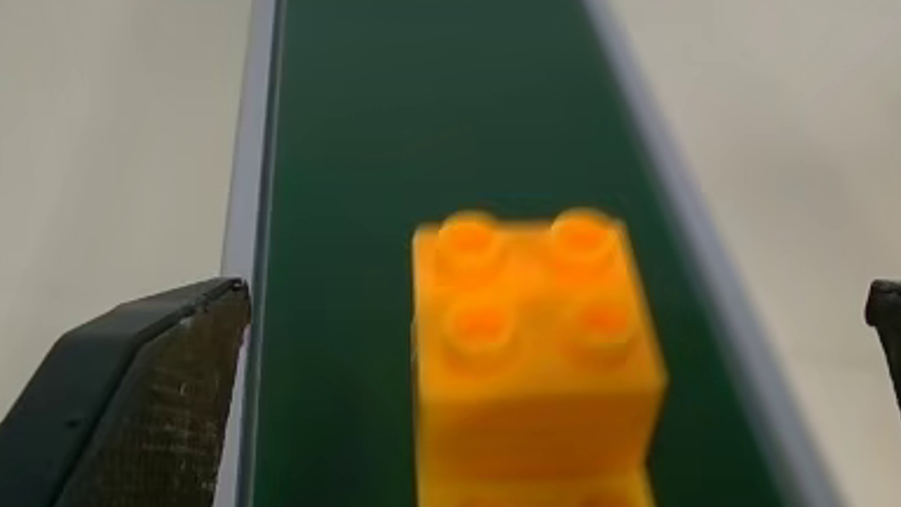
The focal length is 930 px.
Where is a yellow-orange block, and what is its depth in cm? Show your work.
Location: (547, 465)
Edge pixels: (416, 487), (648, 474)
Apparent size = sqrt((648 - 416)^2 + (487 - 474)^2) = 232 px
Physical size: about 2.9 cm
Depth = focal length * physical size / apparent size = 930 * 2.9 / 232 = 11.6 cm
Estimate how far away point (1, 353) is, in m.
0.244
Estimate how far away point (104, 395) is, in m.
0.070
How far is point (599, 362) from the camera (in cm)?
10.9
